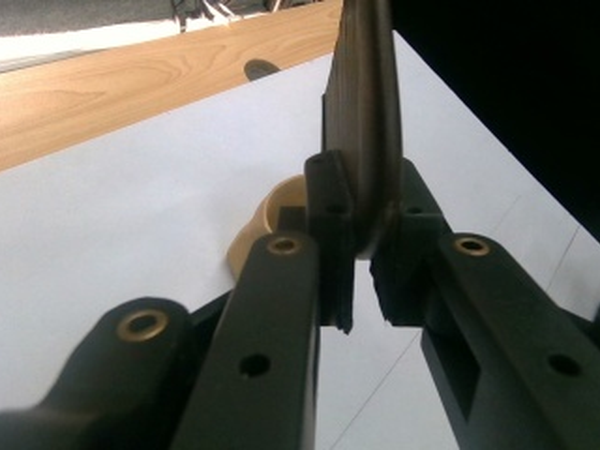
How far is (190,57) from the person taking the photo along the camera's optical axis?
0.44 meters

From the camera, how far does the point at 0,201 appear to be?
28.7cm

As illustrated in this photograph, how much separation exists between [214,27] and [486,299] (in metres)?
0.49

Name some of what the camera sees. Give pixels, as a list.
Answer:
- cup [261,225]

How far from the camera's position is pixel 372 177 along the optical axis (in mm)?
83

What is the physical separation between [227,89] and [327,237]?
38.9 cm

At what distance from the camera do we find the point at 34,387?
246mm

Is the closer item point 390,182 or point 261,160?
point 390,182

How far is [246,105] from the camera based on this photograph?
41.2 cm

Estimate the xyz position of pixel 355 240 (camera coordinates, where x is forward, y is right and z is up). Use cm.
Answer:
(9.0, 1.2, -0.4)

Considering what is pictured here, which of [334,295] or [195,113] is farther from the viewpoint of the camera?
[195,113]

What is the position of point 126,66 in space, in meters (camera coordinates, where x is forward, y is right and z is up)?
(0.404, -0.166, 0.153)

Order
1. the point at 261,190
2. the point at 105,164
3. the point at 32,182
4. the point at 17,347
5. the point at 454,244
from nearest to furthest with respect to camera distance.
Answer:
the point at 454,244 < the point at 17,347 < the point at 32,182 < the point at 105,164 < the point at 261,190

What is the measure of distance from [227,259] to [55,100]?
20.4 cm

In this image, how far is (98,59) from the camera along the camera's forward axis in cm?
39.5

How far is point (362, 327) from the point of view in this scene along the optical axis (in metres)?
0.34

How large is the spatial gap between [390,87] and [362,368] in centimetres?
28.8

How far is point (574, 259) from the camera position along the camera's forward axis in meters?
0.51
